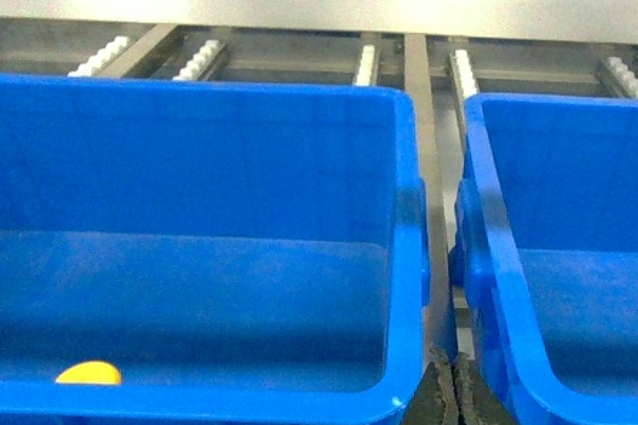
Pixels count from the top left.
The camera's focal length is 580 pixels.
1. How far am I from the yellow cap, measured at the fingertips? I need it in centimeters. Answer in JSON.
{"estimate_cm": 29.8}
